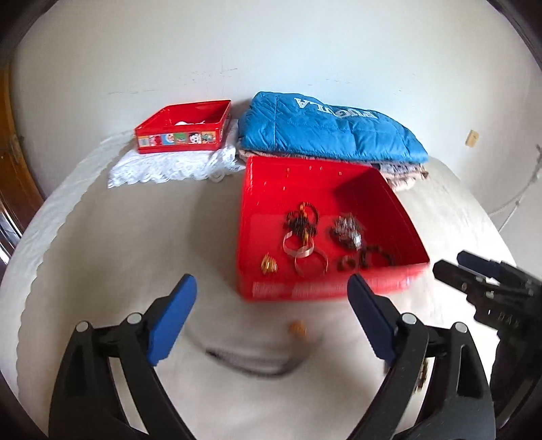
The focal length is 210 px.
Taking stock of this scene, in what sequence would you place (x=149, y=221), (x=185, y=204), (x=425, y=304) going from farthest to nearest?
1. (x=185, y=204)
2. (x=149, y=221)
3. (x=425, y=304)

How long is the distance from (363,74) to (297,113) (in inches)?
14.04

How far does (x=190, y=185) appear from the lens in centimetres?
38.4

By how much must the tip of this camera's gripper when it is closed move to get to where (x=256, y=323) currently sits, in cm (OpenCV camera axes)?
(-1.7, 8.2, 8.9)

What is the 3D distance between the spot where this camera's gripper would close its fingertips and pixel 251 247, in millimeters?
168

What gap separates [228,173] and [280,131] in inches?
5.45

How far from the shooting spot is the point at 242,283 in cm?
21.0

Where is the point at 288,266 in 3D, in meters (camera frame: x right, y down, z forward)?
(0.022, 0.060, 0.279)

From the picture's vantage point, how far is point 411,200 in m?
0.417

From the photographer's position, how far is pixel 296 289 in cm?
21.7

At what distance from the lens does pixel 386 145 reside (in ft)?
1.306

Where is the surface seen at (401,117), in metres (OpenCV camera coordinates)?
(0.491, -0.399, 0.605)

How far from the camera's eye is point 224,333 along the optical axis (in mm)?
207

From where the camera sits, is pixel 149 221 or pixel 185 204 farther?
pixel 185 204

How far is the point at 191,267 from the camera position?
0.262 metres

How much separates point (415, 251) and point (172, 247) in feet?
1.170

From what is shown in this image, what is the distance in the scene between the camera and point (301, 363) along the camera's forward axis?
0.618ft

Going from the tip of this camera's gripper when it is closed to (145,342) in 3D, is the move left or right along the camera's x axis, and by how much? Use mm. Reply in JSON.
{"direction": "left", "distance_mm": 48}

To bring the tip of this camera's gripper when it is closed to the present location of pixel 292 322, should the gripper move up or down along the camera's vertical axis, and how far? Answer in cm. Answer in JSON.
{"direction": "down", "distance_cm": 8.2}

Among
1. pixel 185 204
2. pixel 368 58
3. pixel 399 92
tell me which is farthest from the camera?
pixel 399 92

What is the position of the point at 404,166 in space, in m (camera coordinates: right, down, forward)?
(0.342, -0.146, 0.445)

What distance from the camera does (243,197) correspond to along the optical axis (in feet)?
0.882

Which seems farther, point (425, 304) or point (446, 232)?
point (446, 232)

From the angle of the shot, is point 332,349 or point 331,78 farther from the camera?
point 331,78

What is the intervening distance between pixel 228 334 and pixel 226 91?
0.655 meters

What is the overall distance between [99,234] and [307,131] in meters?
0.457

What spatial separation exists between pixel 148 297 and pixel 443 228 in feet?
1.896
